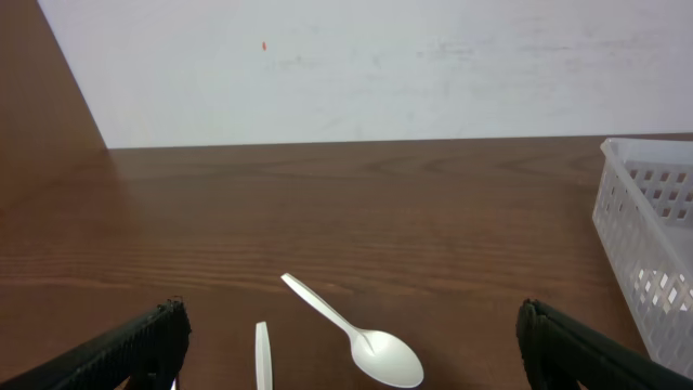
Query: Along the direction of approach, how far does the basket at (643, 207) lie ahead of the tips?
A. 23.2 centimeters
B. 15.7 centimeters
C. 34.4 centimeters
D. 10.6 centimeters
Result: B
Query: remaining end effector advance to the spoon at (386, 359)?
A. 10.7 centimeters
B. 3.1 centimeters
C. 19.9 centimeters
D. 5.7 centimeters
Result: A
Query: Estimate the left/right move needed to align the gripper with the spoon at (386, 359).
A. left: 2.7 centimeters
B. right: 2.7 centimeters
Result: B
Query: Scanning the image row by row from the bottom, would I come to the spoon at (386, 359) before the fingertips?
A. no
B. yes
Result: B
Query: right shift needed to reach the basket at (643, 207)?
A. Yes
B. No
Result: A
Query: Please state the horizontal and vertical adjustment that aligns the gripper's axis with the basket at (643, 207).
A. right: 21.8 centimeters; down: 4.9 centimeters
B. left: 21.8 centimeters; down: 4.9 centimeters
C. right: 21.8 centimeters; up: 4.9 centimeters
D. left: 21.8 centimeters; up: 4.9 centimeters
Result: A
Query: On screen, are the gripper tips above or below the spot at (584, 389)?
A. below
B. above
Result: B
